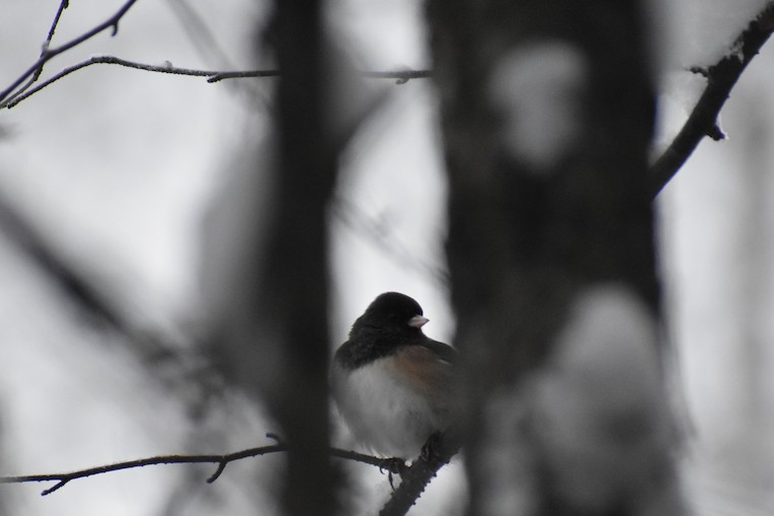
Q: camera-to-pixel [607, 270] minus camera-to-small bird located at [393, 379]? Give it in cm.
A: -42.2
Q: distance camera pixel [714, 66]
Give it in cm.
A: 62.8
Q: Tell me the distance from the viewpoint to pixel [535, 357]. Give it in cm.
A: 54.4
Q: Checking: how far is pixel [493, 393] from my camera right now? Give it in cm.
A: 54.9
